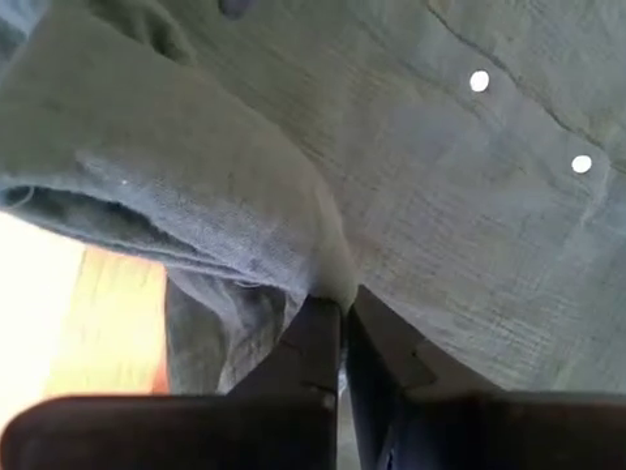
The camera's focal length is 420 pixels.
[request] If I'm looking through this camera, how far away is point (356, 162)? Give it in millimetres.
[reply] It's roughly 233mm from the lens.
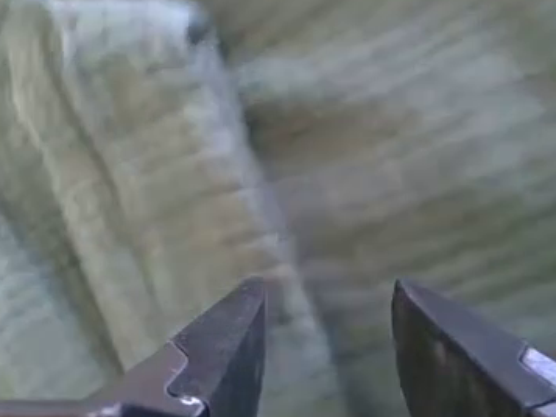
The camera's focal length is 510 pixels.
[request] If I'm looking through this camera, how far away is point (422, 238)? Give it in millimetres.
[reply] It's roughly 117mm from the lens.
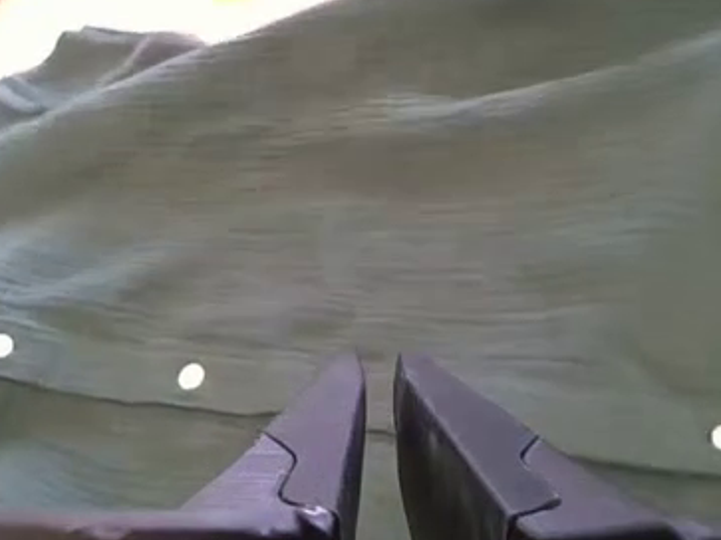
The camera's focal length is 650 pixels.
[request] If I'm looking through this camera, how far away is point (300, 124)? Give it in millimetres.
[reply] It's roughly 300mm from the lens.
